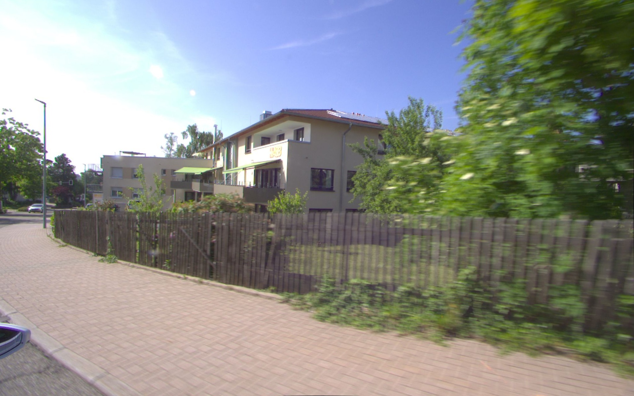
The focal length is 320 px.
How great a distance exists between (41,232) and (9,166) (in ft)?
134

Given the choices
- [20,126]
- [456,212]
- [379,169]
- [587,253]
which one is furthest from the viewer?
[20,126]

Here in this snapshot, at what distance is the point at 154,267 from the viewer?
23.4 ft

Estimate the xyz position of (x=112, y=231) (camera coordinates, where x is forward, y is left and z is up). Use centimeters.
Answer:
(860, 543, -69)

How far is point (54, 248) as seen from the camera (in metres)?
10.9

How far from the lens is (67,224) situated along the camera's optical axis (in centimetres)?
1204

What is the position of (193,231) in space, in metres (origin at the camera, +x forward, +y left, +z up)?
(6.27, 2.40, -0.52)

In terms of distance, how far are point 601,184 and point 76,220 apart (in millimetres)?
13461

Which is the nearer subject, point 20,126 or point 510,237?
point 510,237

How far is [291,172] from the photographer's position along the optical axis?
75.8 ft

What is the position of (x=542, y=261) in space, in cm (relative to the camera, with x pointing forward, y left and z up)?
(297, -205, -50)

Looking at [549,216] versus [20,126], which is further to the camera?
[20,126]

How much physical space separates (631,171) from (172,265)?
23.1 ft

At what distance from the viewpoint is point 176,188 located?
48.3m

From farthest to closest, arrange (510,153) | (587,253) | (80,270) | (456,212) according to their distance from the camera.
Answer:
(80,270), (456,212), (510,153), (587,253)

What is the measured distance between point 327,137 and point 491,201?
20813mm

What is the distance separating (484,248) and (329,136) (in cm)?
2165

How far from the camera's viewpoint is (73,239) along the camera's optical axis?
11336 mm

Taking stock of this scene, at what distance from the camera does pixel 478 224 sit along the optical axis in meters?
3.97

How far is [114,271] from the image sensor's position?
23.4 ft

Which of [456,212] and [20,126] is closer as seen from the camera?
[456,212]

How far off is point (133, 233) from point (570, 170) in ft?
27.3

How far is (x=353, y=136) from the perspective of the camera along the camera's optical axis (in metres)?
25.4
